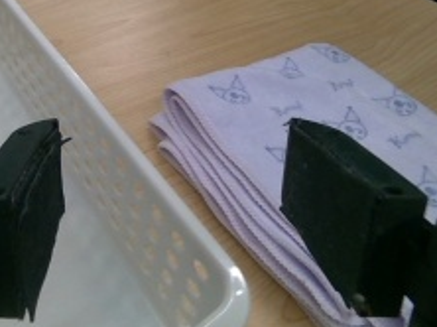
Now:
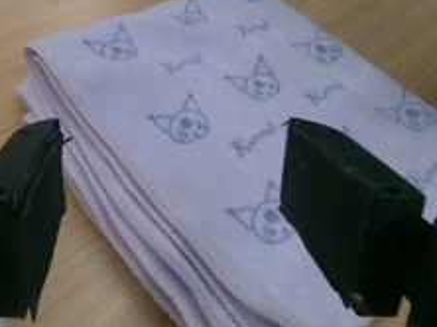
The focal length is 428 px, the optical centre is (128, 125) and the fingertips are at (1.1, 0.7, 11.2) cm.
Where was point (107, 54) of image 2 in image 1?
[227, 98]
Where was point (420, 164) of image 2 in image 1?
out of view
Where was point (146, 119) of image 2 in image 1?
[264, 150]
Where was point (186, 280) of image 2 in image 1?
[314, 268]
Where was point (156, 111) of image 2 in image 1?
[271, 144]
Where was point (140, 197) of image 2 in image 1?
[267, 208]
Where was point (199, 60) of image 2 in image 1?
[300, 107]
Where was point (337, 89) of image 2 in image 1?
[415, 137]
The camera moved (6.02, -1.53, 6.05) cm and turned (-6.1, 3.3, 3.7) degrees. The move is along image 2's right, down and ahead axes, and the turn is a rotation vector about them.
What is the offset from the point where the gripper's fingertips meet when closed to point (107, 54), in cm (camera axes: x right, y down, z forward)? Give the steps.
Match in image 1: (227, 98)
Lens distortion: small
With the camera's turn undone = (227, 98) rotated by (6.1, -3.3, -3.7) degrees = (199, 47)
Shift in x = 199 - 107 = 92 px
Pixels from centre = 199 - 128 = 71 px
Depth = (focal length × move right - pixels from centre × move ahead) / shift = (428 × 6.02 - 71 × 6.05) / 92 = (2576.56 - 429.55) / 92 = 2147.01 / 92 = 23.3 cm
Right of the camera = (x - centre x) × depth / focal length = (107 - 128) × 23.3 / 428 = -1.1 cm
Down from the camera = (y - centre y) × depth / focal length = (54 - 125) × 23.3 / 428 = -3.9 cm
From the fingertips = (right, down, depth) - fingertips = (-1.1, -3.9, 23.3) - (1.1, 0.7, 11.2) = (-2.2, -4.6, 12.1) cm
Would the fingertips close on that exact spot? no
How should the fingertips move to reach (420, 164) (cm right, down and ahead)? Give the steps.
Match in image 1: out of view, so can't triangulate
Estimated depth ≈ 19.9 cm
Right of the camera ≈ 13.7 cm
Down from the camera ≈ 1.9 cm
From the fingertips = (right, down, depth) - fingertips = (13.7, 1.9, 19.9) - (1.1, 0.7, 11.2) = (12.6, 1.2, 8.7) cm
Would the fingertips close on that exact spot? no
